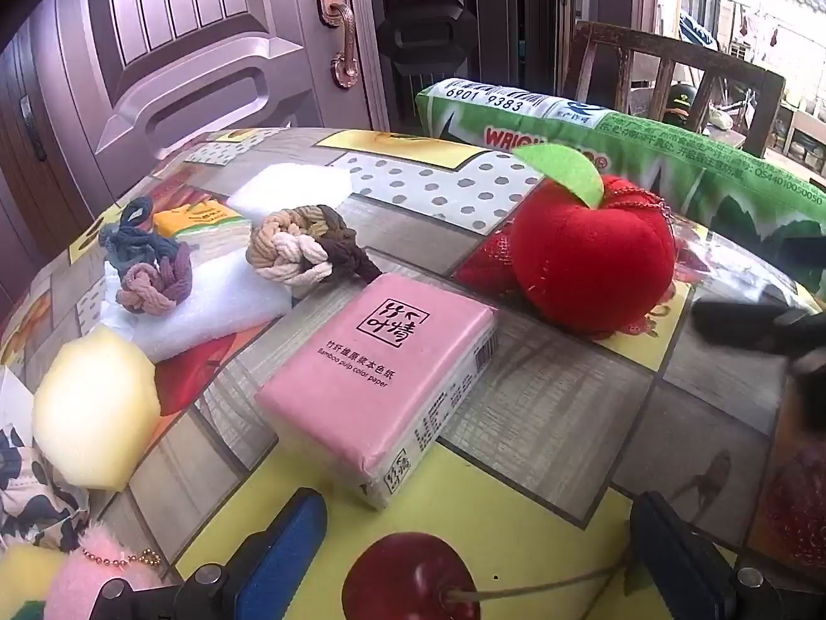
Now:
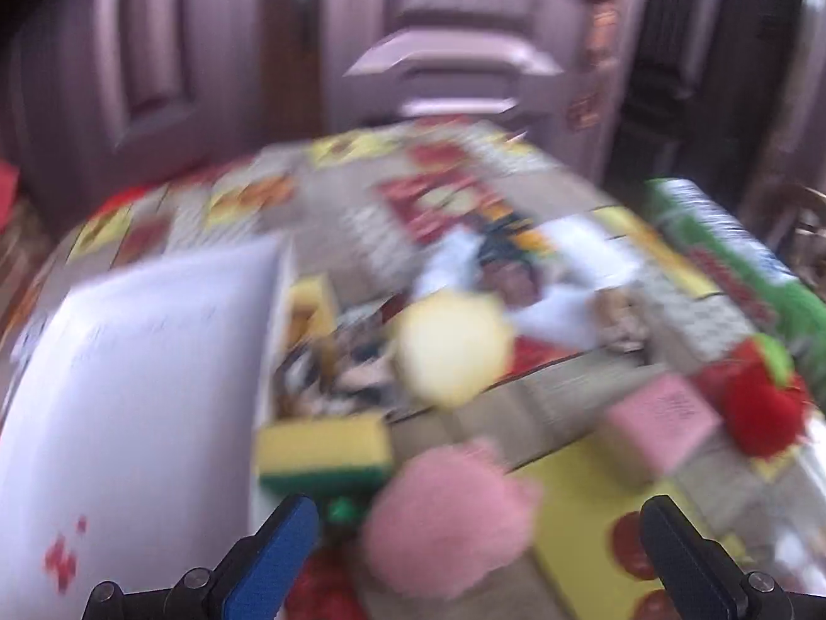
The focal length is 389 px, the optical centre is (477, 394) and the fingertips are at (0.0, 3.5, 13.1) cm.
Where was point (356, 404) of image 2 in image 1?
[40, 525]
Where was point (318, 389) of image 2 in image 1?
[5, 525]
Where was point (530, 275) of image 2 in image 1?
[167, 265]
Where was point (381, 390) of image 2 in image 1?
[63, 495]
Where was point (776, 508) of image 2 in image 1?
[688, 400]
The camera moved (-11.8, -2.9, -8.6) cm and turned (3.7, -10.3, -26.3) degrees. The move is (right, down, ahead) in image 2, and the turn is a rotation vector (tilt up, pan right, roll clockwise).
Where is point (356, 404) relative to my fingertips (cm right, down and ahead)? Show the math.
In image 1: (40, 525)
Lens distortion: too large to triangulate
Depth by eye: about 19.0 cm
Right of the camera: about -6.1 cm
Down from the camera: about 0.5 cm
Offset = (right, down, depth) - fingertips = (-6.1, 0.5, 19.0) - (0.0, 3.5, 13.1) = (-6.1, -3.0, 5.9) cm
Would the fingertips close on that exact spot? no
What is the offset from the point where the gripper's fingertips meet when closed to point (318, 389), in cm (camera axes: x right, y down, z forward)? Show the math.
In image 1: (5, 525)
Lens distortion: too large to triangulate
Depth by eye: about 18.0 cm
Right of the camera: about -7.8 cm
Down from the camera: about -0.2 cm
Offset = (right, down, depth) - fingertips = (-7.8, -0.2, 18.0) - (0.0, 3.5, 13.1) = (-7.8, -3.7, 4.9) cm
Would the fingertips close on that exact spot? no
